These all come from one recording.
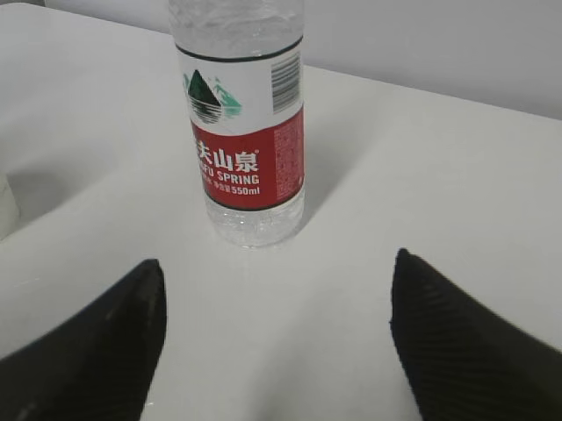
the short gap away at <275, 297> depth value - 0.25 m
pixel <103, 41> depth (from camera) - 0.60 m
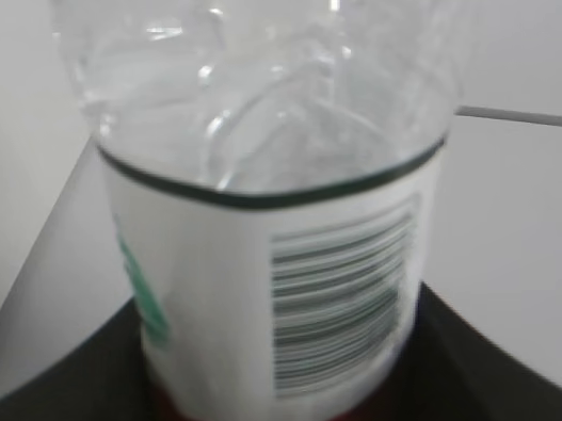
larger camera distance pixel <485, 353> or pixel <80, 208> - pixel <80, 208>
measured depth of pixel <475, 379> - 0.07 m
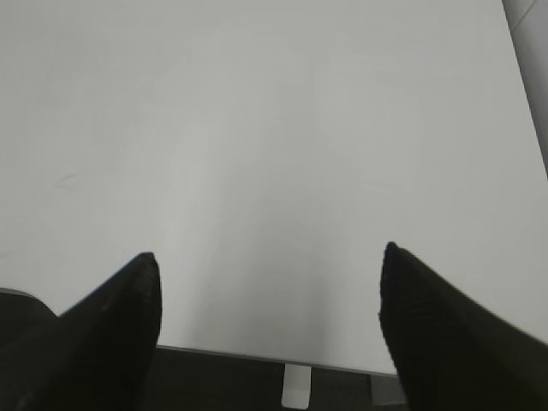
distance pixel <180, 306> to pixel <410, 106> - 0.31 m
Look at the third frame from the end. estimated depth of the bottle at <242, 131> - 0.22 m
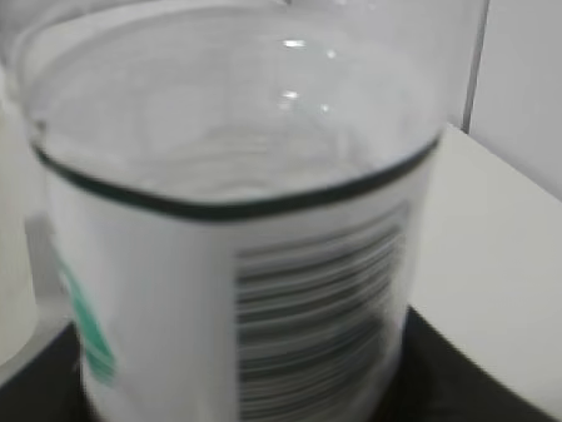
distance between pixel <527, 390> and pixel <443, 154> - 0.19 m
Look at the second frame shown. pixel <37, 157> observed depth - 0.35 m
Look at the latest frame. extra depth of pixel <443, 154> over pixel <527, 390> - 0.15 m
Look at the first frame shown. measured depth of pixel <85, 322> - 0.08 m
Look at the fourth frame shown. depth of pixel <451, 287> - 0.31 m
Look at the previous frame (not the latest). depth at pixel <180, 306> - 0.32 m
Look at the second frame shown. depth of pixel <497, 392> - 0.07 m
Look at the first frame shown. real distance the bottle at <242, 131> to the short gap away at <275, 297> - 0.10 m
